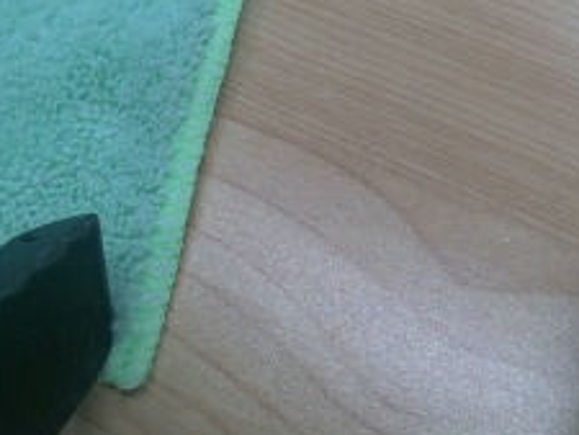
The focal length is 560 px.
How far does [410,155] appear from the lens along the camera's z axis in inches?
4.38

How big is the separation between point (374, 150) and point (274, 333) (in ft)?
0.136

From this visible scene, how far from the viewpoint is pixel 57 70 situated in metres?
0.126

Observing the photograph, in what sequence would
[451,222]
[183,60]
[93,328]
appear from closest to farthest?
1. [93,328]
2. [451,222]
3. [183,60]

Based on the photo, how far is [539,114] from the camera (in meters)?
0.113

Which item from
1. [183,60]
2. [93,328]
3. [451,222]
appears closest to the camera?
[93,328]

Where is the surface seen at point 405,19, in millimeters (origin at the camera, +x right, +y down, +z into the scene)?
(27, -46, 126)

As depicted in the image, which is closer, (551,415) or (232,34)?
(551,415)

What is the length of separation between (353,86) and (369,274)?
0.043m

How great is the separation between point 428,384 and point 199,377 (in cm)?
3.9

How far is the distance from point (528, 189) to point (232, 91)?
65 millimetres

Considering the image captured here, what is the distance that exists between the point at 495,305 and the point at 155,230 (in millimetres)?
64

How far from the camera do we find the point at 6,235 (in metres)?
0.099

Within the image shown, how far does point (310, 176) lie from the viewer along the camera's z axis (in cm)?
11.1

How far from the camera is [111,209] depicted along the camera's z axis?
0.111 m

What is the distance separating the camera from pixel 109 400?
97 millimetres

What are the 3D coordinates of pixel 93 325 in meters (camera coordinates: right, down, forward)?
(-0.027, 0.015, 0.082)

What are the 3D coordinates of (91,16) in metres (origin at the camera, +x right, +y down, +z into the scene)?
(-0.046, -0.047, 0.133)

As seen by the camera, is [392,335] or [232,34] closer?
[392,335]

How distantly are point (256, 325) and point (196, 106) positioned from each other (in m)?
0.049

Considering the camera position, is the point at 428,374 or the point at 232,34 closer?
the point at 428,374

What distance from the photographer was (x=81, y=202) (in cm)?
11.3

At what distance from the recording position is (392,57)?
0.400 feet
